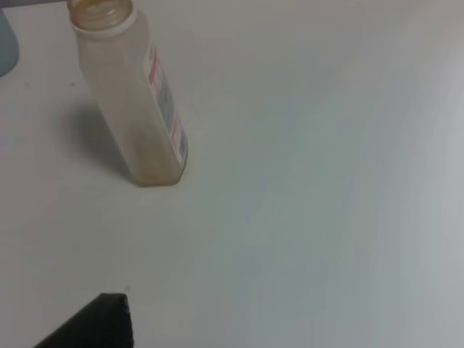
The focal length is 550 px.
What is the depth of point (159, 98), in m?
0.359
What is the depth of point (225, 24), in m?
0.529
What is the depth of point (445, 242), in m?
0.371
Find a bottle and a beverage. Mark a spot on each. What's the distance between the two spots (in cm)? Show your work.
Bottle: at (130, 99), depth ≈ 34.5 cm
Beverage: at (158, 169), depth ≈ 39.9 cm
Offset in the image plane ≈ 4.0 cm
Depth offset = 39.9 - 34.5 = 5.4 cm
Total distance = √(offset in the image plane² + depth offset²) = √(4.0² + 5.4²) = 6.7 cm
